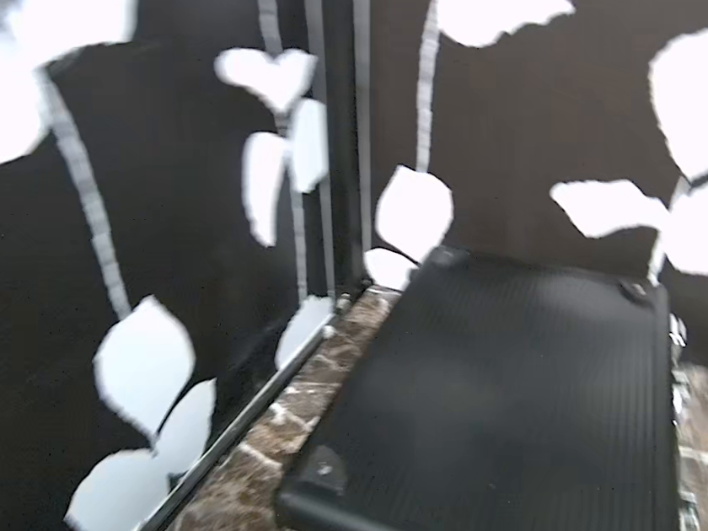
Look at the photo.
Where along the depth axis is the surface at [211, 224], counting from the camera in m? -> The z-distance from the camera to the surface at [211, 224] is 0.432 m.
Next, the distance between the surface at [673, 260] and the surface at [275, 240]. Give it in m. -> The direct distance between the surface at [673, 260] and the surface at [275, 240] works out to 0.342 m.
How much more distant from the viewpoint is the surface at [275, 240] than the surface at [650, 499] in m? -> With the surface at [650, 499] set to zero depth, the surface at [275, 240] sits at 0.224 m.
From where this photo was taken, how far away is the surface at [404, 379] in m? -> The z-distance from the camera to the surface at [404, 379] is 0.371 m.
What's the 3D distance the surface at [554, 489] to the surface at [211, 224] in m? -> The segment joining the surface at [554, 489] and the surface at [211, 224] has a length of 0.291 m.
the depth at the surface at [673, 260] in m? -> From the viewpoint of this photo, the surface at [673, 260] is 0.470 m away.
